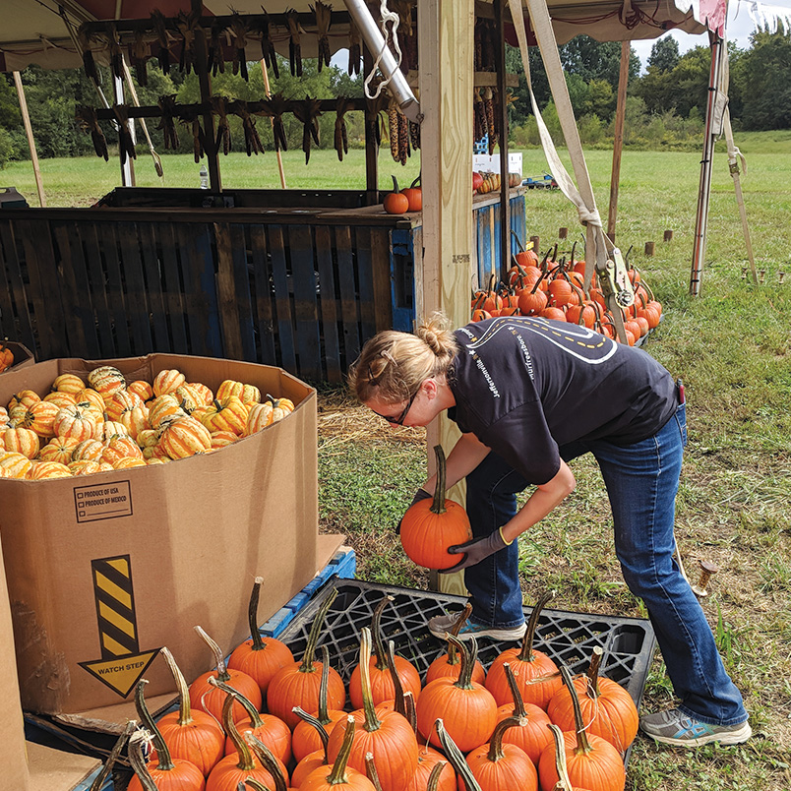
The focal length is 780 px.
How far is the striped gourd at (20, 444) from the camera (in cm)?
298.6
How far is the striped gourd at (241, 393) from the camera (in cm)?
329.5
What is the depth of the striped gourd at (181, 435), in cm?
293.0
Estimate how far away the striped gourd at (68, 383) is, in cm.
353.1
